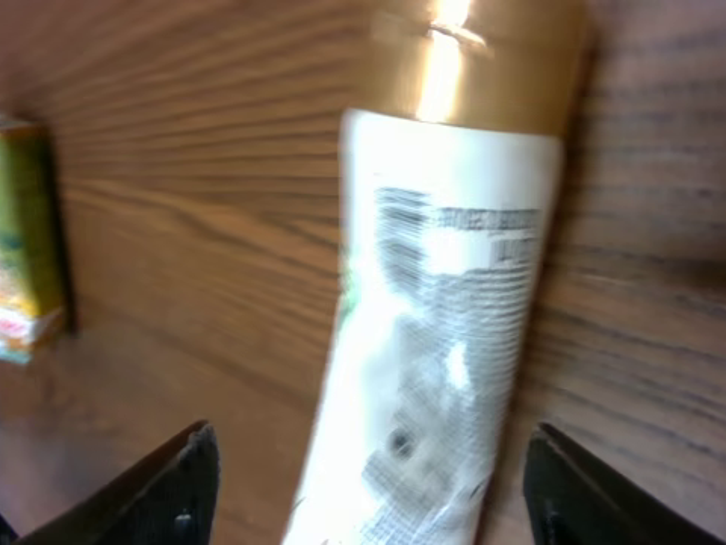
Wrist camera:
Input: Compute the left/right, up/down and forward/back components of the move to the barcode, in the hand frame. I need it in inches. Just the number. Count right and up and forward as positive.
Output: [0.3, 1.6, 1.0]
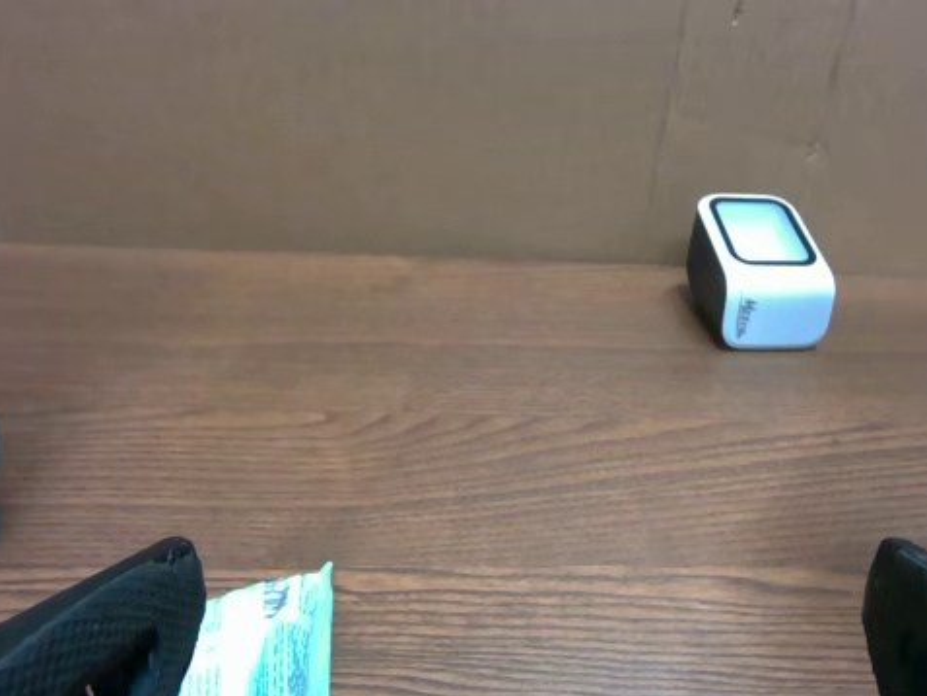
Input: Compute the left/right, up/down and forward/back components of the move to the green packet, in the hand frame. I need it in inches. Just the number. Count right and up and forward as positive.
Output: [-3.7, -4.9, 3.5]
